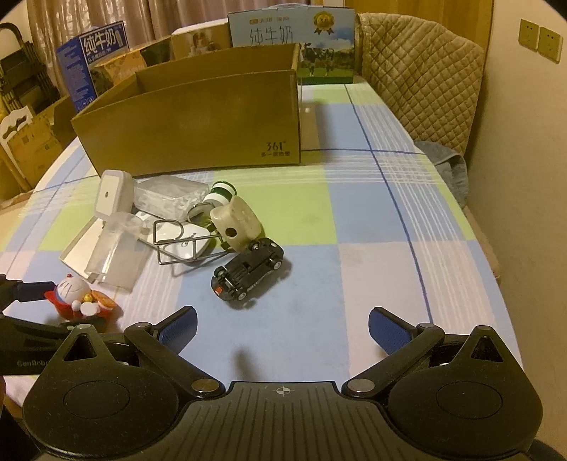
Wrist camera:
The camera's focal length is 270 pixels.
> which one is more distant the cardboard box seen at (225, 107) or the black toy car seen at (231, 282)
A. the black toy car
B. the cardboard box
B
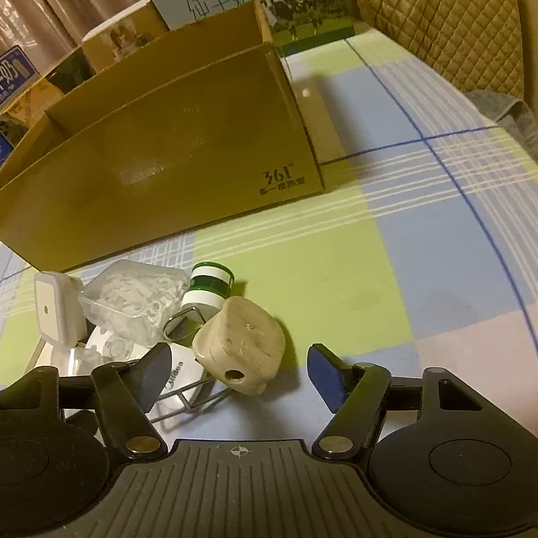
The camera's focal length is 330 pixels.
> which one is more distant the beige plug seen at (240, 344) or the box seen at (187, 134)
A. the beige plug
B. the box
B
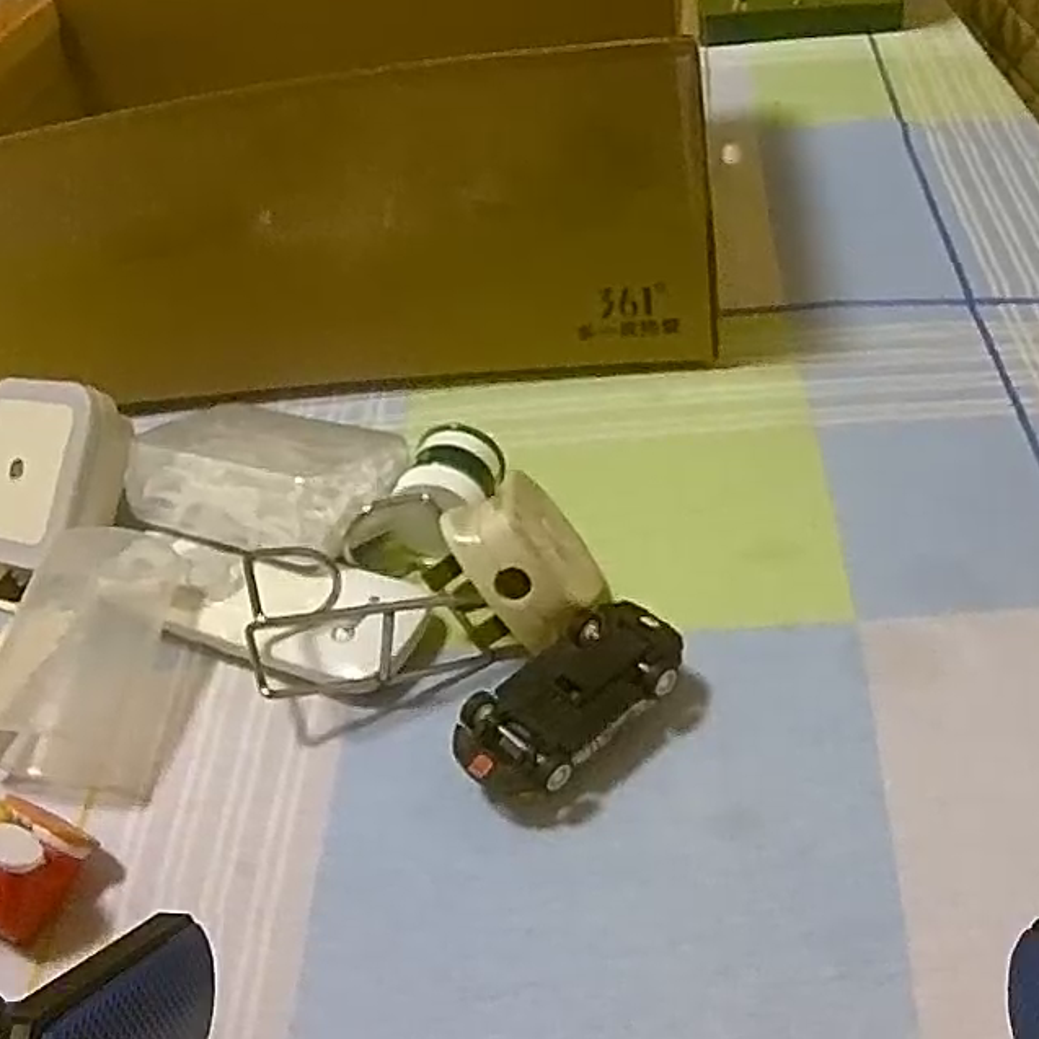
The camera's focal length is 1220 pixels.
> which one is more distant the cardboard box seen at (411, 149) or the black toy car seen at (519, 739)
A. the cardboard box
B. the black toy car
A
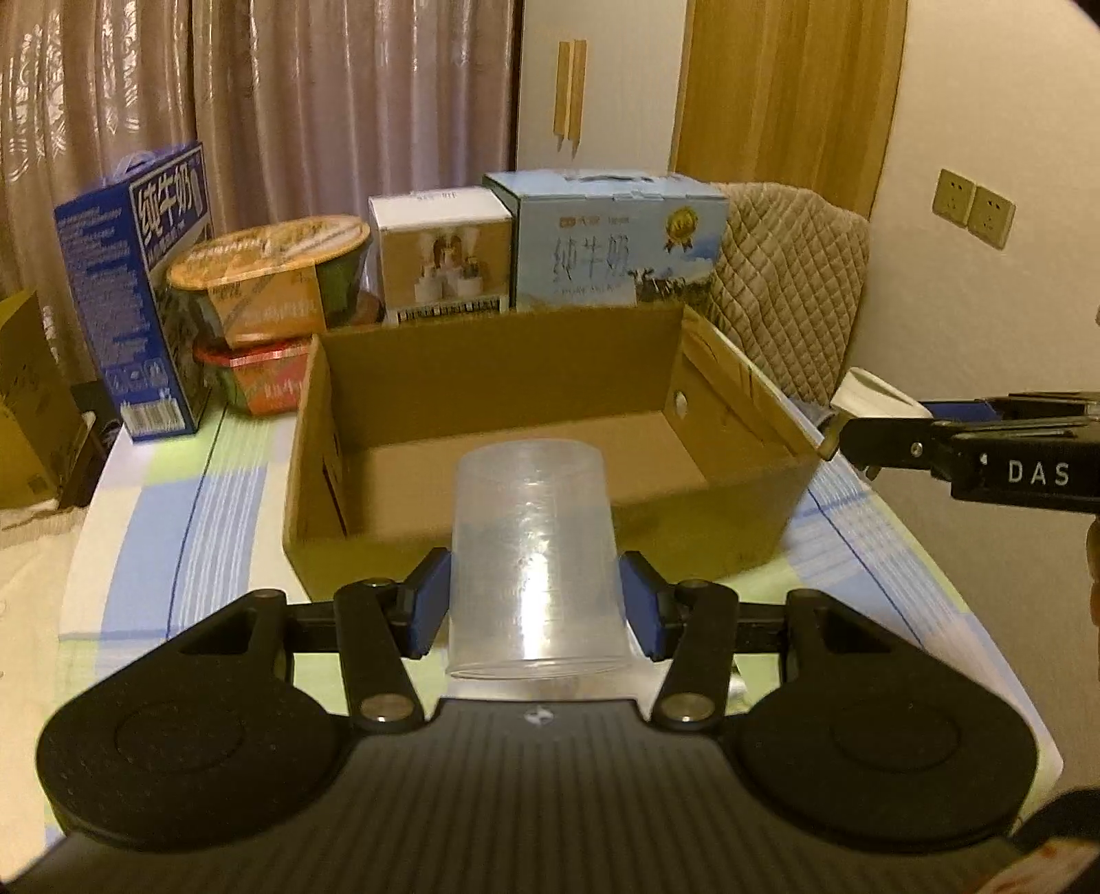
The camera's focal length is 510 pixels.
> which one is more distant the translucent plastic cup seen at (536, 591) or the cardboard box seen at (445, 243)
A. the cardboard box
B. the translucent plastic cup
A
